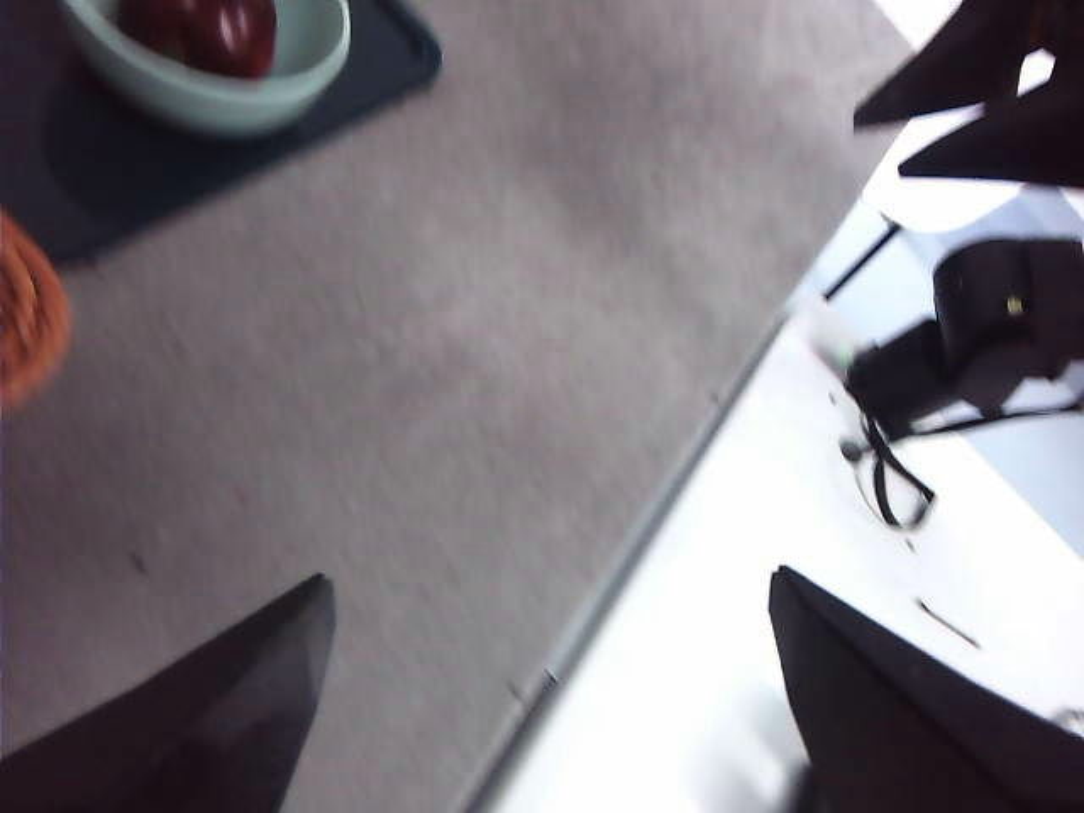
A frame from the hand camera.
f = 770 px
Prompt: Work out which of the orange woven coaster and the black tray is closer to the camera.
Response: the orange woven coaster

